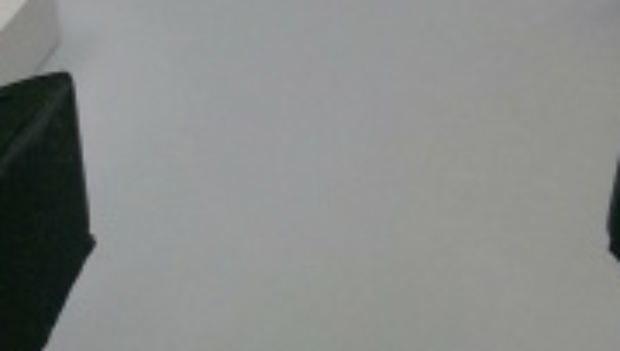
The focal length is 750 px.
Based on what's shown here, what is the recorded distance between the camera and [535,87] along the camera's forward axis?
32.6 centimetres

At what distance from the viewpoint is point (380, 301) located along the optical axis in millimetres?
220

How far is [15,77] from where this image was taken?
0.253 meters

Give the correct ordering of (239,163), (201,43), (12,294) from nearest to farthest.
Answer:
(12,294) → (239,163) → (201,43)

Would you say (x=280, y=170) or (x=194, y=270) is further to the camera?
(x=280, y=170)

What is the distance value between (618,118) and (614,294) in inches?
4.25

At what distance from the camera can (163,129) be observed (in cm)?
26.4

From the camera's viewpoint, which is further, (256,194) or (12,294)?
(256,194)

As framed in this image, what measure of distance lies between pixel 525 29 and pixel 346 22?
93 millimetres

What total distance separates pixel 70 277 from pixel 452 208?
0.176m

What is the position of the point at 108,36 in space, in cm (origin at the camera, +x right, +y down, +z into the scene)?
(-8.2, -5.7, 30.1)

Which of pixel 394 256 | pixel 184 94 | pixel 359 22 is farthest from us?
pixel 359 22

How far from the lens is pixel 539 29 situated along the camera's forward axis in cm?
36.9

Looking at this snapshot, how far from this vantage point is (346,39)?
1.087 ft

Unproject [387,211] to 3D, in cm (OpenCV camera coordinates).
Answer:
(2.6, 1.2, 25.0)

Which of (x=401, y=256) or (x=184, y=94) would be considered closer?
(x=401, y=256)

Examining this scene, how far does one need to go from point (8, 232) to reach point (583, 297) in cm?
19.5

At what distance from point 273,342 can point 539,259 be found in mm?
95

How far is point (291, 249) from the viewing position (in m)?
0.230

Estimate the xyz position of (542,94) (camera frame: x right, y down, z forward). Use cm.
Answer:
(10.0, -3.5, 32.3)

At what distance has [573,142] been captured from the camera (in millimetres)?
298

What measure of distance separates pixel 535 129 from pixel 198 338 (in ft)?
0.559

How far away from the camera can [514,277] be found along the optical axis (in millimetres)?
236
